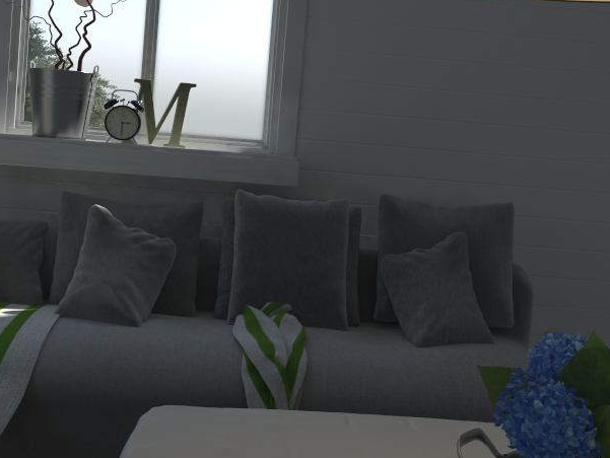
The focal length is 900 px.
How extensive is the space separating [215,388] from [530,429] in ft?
6.58

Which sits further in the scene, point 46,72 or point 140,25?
point 140,25

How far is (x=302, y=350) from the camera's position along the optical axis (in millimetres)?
3312

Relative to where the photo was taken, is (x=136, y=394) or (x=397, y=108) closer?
(x=136, y=394)

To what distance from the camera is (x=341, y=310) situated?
377 centimetres

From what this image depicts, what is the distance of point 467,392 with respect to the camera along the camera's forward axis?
3.24 meters

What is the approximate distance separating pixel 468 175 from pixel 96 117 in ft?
6.08

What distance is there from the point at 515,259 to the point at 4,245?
2.45 meters

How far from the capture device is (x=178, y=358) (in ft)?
10.5

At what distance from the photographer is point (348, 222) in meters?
3.92

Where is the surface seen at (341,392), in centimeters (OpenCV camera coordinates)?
(13, 57, 317)

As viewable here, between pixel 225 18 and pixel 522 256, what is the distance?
189 centimetres

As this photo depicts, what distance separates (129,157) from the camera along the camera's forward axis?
4.03 m

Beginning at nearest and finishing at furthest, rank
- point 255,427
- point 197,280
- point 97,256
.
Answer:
point 255,427, point 97,256, point 197,280

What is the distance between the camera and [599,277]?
4.61m

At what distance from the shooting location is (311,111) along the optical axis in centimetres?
437

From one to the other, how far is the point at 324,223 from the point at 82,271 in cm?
102

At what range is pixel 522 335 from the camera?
415 centimetres

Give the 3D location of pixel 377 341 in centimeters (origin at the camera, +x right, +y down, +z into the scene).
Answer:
(29, 45, 366)

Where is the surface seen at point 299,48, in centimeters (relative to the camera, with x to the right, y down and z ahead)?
(-2, -87, 432)

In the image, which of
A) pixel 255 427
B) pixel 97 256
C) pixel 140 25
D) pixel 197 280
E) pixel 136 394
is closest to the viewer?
pixel 255 427

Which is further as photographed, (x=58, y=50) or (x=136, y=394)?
(x=58, y=50)

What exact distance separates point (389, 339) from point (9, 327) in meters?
1.49
